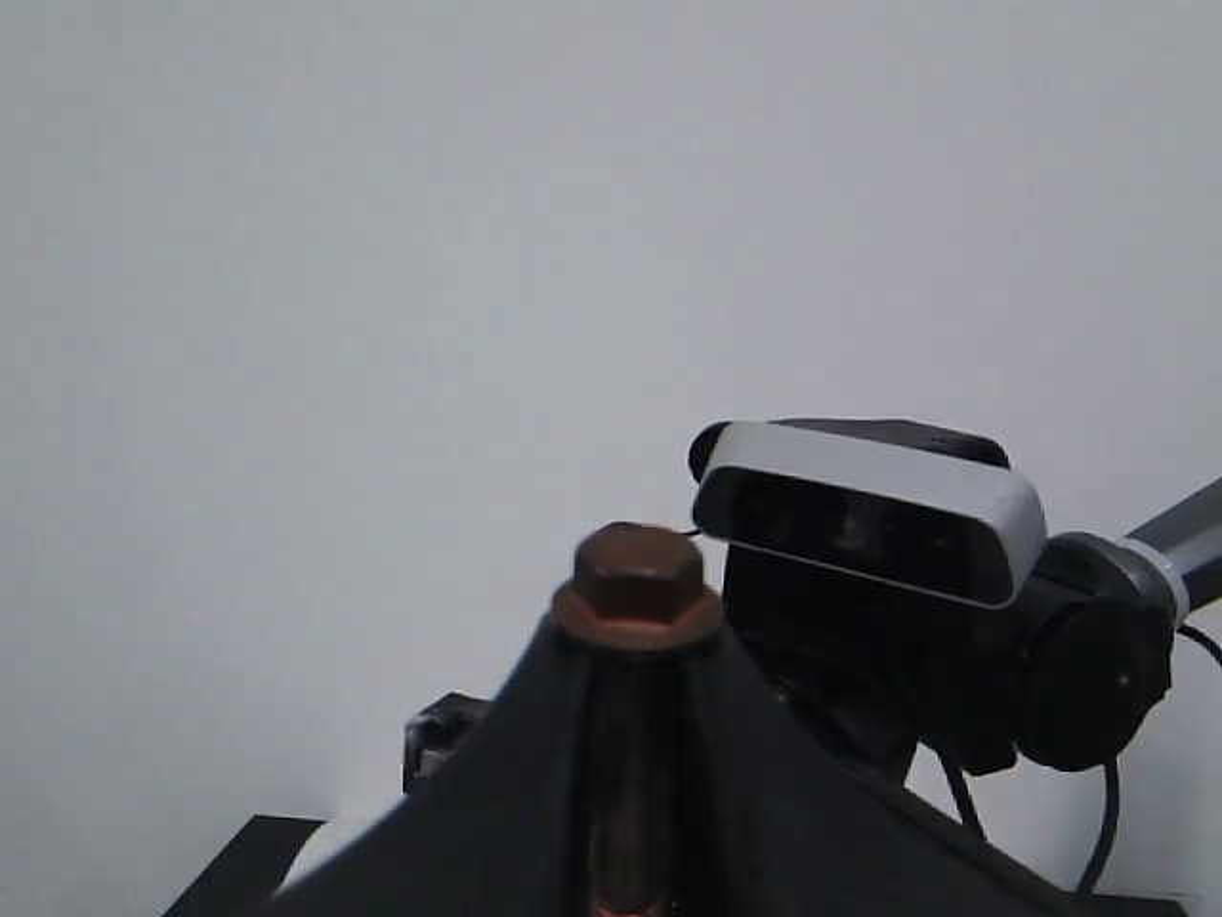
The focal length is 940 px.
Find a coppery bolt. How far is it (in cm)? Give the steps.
Location: (634, 572)
Edges: (574, 568), (704, 577)
Apparent size = sqrt((704 - 574)^2 + (577 - 568)^2) = 130 px
Physical size ≈ 1.5 cm
Distance from the camera = focal length * physical size / apparent size = 940 * 1.5 / 130 = 10.8 cm
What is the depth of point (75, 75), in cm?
69.3
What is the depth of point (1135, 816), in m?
0.747
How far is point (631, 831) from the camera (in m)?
0.107
